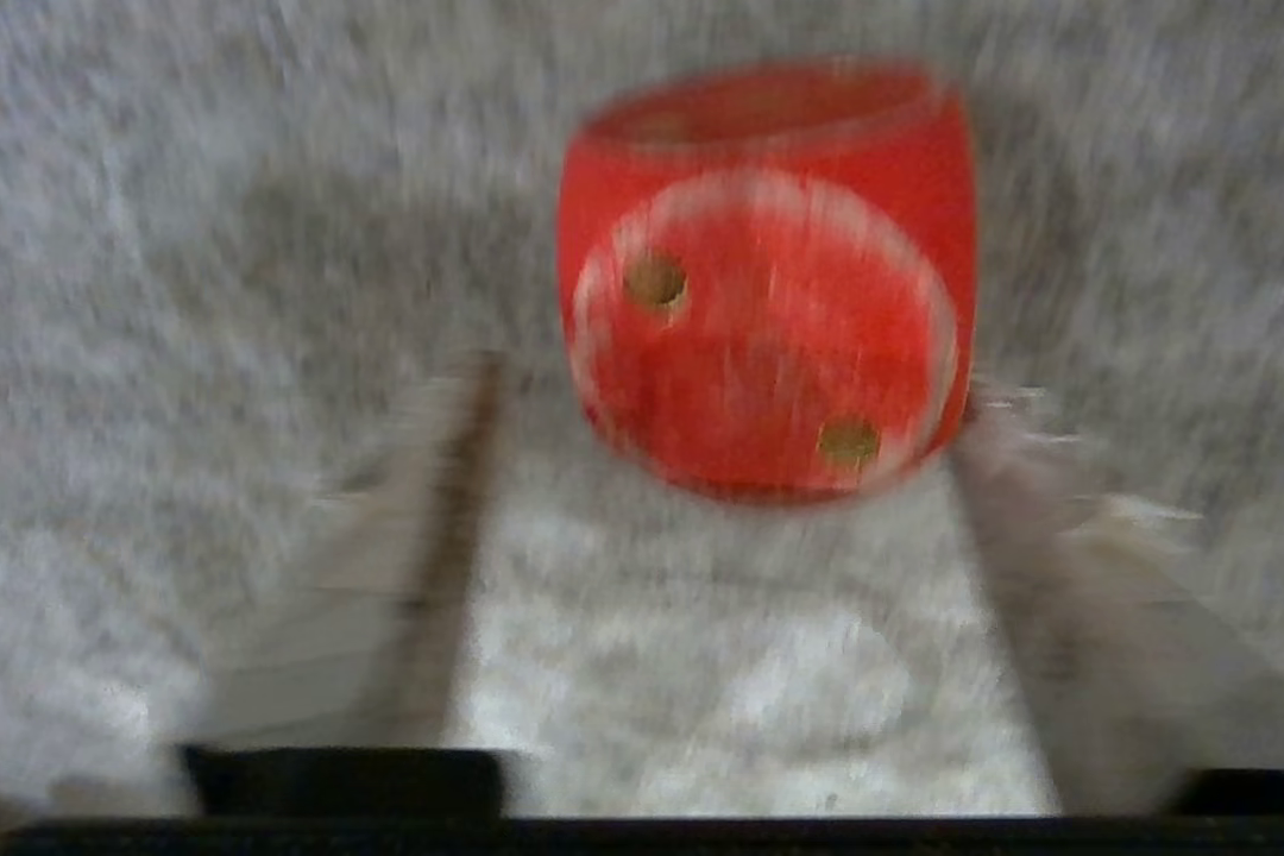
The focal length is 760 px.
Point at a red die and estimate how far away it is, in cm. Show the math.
Location: (767, 206)
Edges: (560, 280), (974, 280)
Span in the image = 974 − 560 = 414 px
True span ≈ 4.6 cm
Depth = focal length × true span / span in the image = 760 × 4.6 / 414 = 8.4 cm
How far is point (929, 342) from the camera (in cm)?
8.4
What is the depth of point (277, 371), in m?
0.17
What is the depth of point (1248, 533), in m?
0.14
